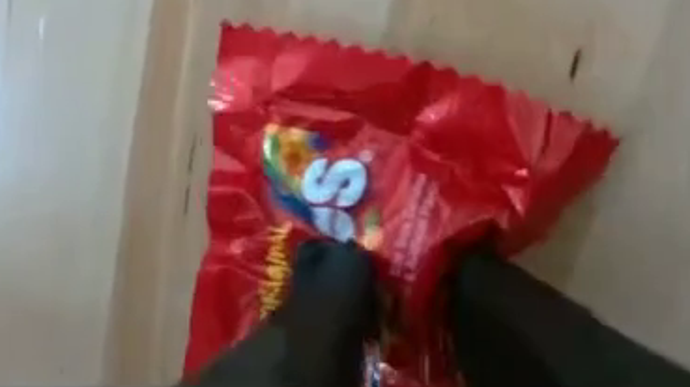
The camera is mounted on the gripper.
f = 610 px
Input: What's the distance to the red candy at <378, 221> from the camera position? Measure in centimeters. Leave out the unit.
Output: 9.6
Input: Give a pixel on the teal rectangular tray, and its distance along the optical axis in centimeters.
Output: no teal rectangular tray visible
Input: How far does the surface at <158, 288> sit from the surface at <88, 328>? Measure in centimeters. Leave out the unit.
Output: 2.3
